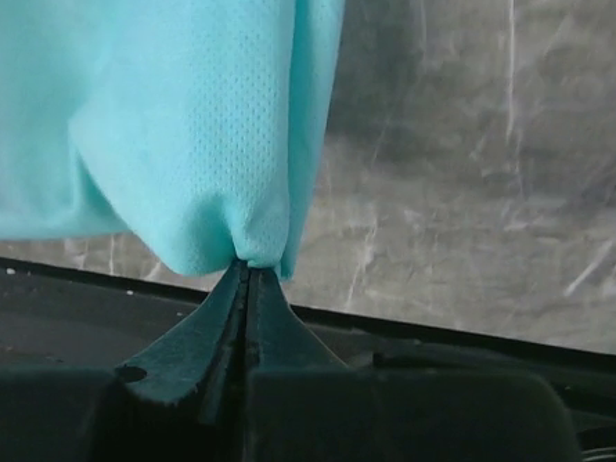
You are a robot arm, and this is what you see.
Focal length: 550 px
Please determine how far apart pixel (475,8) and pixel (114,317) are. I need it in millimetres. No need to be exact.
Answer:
218 mm
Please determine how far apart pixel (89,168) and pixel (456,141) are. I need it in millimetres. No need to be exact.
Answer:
120 mm
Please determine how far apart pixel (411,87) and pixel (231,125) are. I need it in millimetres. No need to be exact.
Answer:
60 mm
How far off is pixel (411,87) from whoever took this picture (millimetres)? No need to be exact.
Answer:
160 mm
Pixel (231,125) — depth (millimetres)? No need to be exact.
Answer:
129 mm
